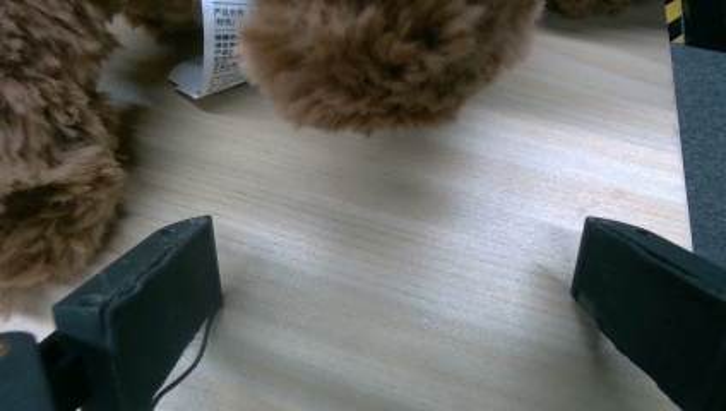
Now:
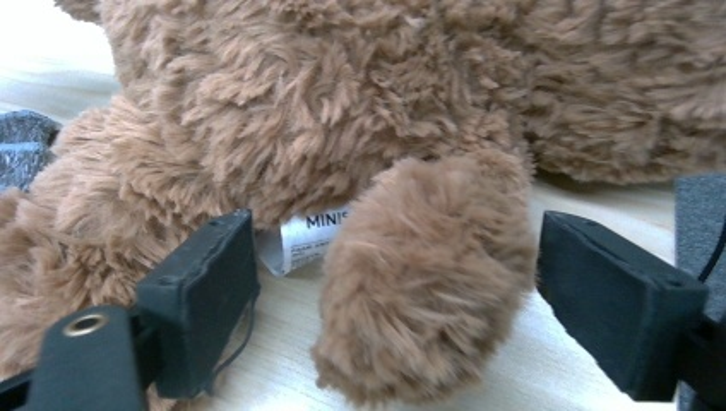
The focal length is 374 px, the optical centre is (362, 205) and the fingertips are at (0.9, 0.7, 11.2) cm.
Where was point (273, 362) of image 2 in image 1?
[196, 208]
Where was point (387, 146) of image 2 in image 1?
out of view
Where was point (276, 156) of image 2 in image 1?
out of view
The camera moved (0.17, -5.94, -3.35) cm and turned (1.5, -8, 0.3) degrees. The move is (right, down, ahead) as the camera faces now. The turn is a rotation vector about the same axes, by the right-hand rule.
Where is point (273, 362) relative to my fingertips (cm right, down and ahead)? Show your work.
Match in image 1: (196, 208)
Lens distortion: small
With the camera's turn undone = (196, 208) rotated by (-1.5, 8, -0.3) degrees = (255, 218)
Shift in y = 218 - 362 = -144 px
Pixels from centre = 218 - 205 = 13 px
Depth = (focal length * move down - pixels from centre * move ahead) / shift = (374 * (-5.94) - 13 * (-3.35)) / (-144) = (-2221.56 - (-43.55)) / (-144) = -2178.01 / (-144) = 15.1 cm
Right of the camera = (x - centre x) * depth / focal length = (273 - 362) * 15.1 / 374 = -3.6 cm
Down from the camera = (y - centre y) * depth / focal length = (362 - 205) * 15.1 / 374 = 6.3 cm
Offset = (right, down, depth) - fingertips = (-3.6, 6.3, 15.1) - (0.9, 0.7, 11.2) = (-4.5, 5.6, 3.9) cm
Between the fingers? no
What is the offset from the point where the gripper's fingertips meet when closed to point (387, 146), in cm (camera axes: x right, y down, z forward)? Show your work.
Match in image 1: out of view, so can't triangulate
Depth: about 12.5 cm
Right of the camera = (x - centre x) * depth / focal length = (387 - 362) * 12.5 / 374 = 0.8 cm
Down from the camera = (y - centre y) * depth / focal length = (146 - 205) * 12.5 / 374 = -2.0 cm
Offset = (right, down, depth) - fingertips = (0.8, -2.0, 12.5) - (0.9, 0.7, 11.2) = (-0.1, -2.7, 1.3) cm
Between the fingers? no
